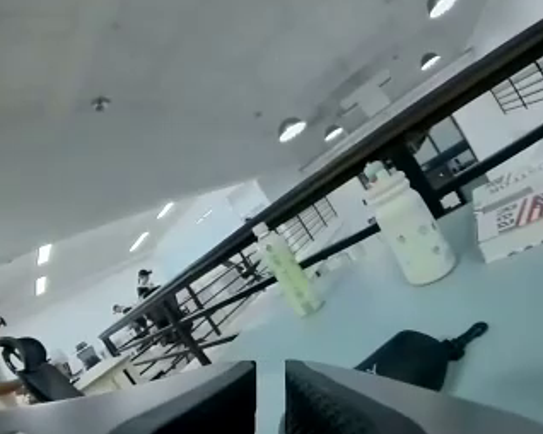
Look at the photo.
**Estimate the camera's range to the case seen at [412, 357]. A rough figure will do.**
Its depth is about 0.18 meters.

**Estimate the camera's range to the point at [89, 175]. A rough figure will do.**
Its depth is about 2.88 meters.

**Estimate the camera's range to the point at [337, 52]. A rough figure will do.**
Its depth is about 4.82 meters.

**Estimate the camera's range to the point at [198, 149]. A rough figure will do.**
Its depth is about 4.54 meters.

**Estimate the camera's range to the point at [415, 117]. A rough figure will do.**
Its depth is about 0.60 meters.

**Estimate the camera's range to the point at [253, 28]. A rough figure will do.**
Its depth is about 3.30 meters.

